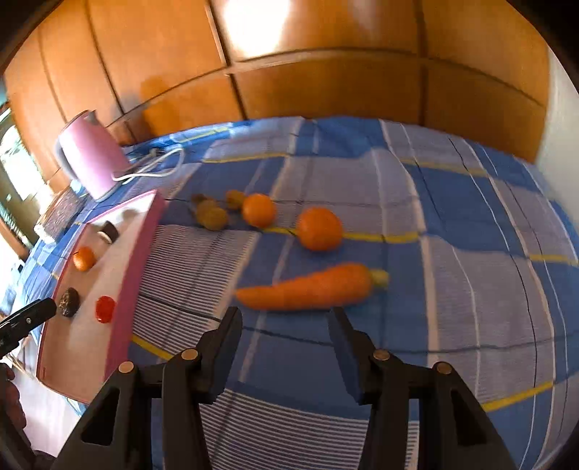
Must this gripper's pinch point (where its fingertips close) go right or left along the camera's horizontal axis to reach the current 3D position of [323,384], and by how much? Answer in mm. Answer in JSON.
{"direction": "right", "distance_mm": 25}

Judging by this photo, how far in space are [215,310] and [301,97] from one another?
0.43 m

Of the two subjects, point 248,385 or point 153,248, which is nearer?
point 248,385

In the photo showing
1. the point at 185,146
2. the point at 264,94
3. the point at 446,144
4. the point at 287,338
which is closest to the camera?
the point at 287,338

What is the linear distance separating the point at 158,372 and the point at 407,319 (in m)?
0.16

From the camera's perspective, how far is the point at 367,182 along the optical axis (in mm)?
255

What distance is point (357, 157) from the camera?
29.2 cm

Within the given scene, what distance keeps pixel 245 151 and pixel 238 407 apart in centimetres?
37.0

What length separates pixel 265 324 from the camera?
6.55 inches

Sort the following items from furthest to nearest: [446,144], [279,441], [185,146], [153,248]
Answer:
[185,146]
[446,144]
[153,248]
[279,441]

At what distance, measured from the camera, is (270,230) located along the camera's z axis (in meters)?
0.24

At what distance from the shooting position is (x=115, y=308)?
0.16 meters

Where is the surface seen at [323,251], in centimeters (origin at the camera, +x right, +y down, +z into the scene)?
(3.6, -0.1, 20.4)

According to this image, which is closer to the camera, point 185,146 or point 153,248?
point 153,248

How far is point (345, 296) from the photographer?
0.499 ft

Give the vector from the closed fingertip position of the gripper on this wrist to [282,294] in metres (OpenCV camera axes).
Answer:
(-0.003, -0.006, 0.031)

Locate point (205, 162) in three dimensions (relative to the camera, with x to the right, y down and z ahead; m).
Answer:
(-0.147, -0.166, 0.370)

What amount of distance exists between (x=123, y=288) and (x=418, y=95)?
0.56 metres

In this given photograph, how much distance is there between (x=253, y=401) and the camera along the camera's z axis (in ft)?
0.42

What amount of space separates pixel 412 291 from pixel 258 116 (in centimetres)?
46.1

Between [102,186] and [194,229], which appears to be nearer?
[194,229]

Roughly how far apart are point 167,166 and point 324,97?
36.1cm

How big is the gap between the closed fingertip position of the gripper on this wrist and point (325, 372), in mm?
53

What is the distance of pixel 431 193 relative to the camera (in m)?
0.23

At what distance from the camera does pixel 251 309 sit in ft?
0.58

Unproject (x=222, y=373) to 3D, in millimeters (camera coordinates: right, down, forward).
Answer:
(-24, 47, 75)

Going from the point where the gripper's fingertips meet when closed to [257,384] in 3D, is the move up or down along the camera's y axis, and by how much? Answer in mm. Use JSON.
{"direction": "down", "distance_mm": 57}
